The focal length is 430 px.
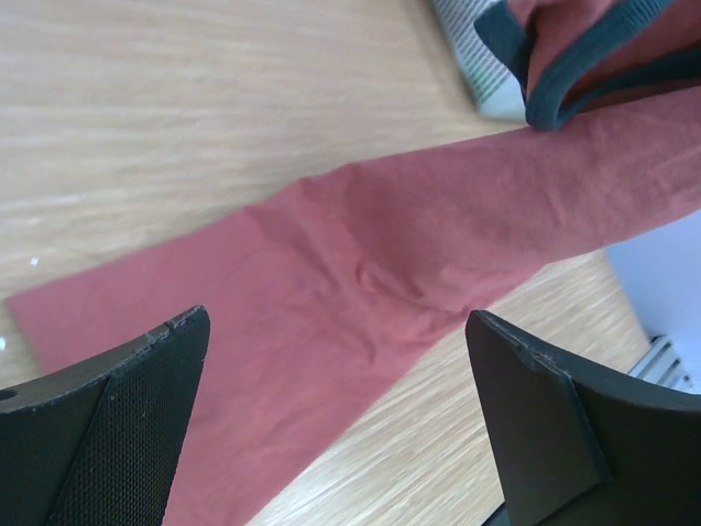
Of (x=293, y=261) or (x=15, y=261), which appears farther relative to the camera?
(x=293, y=261)

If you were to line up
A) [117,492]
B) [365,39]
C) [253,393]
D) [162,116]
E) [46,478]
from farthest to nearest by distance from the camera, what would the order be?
[365,39] > [162,116] > [253,393] > [117,492] > [46,478]

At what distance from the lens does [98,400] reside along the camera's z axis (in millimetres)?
82

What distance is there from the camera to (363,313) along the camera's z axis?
1.239 ft

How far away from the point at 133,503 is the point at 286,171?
12.97 inches

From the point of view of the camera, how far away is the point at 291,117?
0.421 metres

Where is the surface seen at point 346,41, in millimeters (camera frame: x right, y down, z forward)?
(-5, -265, 515)

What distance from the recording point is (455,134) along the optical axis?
57.2cm

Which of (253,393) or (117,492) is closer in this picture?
(117,492)

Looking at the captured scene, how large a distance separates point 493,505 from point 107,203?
0.410m

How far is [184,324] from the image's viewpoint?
0.423ft

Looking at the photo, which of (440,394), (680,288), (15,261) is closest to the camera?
(15,261)

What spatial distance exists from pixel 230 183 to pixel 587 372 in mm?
319

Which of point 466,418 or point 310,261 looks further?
point 466,418

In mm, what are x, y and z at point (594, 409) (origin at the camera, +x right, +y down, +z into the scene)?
(44, 26, 76)

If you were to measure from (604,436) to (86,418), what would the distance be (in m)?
0.093

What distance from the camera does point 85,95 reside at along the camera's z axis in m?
0.316

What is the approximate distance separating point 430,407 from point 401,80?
1.299ft

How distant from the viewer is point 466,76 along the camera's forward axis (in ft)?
2.065

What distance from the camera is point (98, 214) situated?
0.292 m

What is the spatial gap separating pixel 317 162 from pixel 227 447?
0.862 feet

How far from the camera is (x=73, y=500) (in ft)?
0.246

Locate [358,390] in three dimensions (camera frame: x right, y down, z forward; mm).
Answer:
(6, 104, 354)
